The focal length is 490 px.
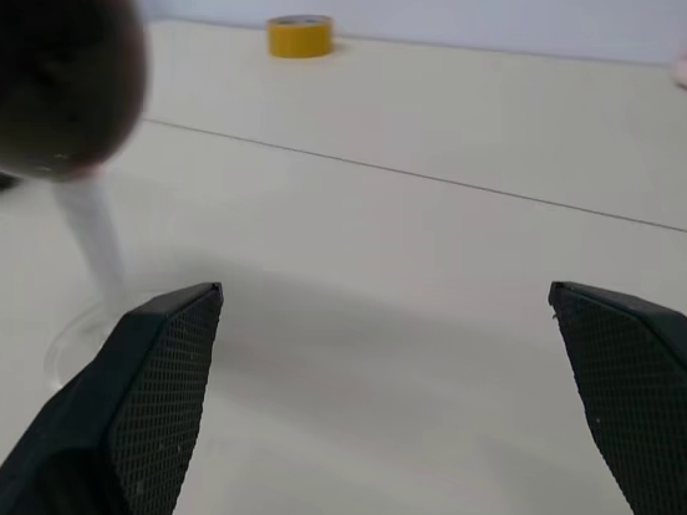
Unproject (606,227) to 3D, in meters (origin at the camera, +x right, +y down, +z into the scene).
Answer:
(0.154, -0.018, 0.286)

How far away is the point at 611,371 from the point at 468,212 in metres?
0.229

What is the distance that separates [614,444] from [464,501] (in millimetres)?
73

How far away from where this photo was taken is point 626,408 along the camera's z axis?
0.255 feet

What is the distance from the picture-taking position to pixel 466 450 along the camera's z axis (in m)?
0.159

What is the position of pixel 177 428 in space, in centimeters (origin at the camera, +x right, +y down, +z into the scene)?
(-2.6, 2.7, 7.7)

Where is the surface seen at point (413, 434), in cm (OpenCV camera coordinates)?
(2.4, 6.1, 16.9)

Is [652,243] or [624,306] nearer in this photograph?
[624,306]

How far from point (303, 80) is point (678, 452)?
55.5 cm

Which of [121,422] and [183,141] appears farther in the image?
[183,141]

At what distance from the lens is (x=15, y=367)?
0.676 feet

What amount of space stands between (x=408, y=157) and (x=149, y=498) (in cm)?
33.6

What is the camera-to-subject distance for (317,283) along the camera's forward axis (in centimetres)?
24.7

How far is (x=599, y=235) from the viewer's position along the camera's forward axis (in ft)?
0.912

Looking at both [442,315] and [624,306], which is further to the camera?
[442,315]

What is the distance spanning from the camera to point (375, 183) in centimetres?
33.9

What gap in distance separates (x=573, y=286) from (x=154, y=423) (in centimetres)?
7.8

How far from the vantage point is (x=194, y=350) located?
86 millimetres

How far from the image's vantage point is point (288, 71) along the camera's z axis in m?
0.592

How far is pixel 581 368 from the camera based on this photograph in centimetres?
9.2

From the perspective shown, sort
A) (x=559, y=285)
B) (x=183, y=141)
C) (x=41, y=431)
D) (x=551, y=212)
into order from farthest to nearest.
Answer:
(x=183, y=141), (x=551, y=212), (x=559, y=285), (x=41, y=431)

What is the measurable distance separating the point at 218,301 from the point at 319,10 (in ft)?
2.355

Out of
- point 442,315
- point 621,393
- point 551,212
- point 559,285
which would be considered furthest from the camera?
point 551,212
